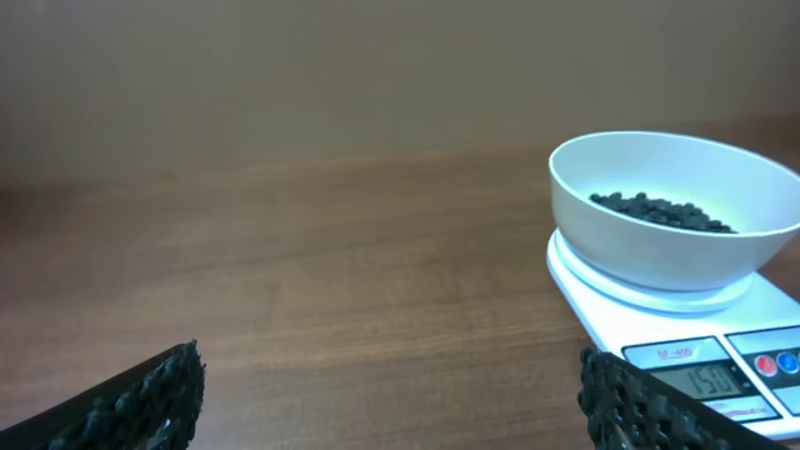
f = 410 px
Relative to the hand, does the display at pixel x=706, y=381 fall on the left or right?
right

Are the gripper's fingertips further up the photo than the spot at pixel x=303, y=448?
yep

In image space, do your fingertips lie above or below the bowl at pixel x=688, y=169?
below

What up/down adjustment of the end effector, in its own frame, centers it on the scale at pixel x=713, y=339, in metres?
down by 0.113 m

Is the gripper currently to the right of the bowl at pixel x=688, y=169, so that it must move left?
nope

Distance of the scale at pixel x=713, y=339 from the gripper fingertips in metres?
0.274 m

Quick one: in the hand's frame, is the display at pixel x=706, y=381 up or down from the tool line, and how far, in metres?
down by 0.123 m

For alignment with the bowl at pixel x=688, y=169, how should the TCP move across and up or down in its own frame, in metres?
right by 0.248 m and down by 0.037 m

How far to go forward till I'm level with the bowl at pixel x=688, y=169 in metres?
0.264 m

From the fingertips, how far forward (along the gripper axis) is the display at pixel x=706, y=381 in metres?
0.110 m

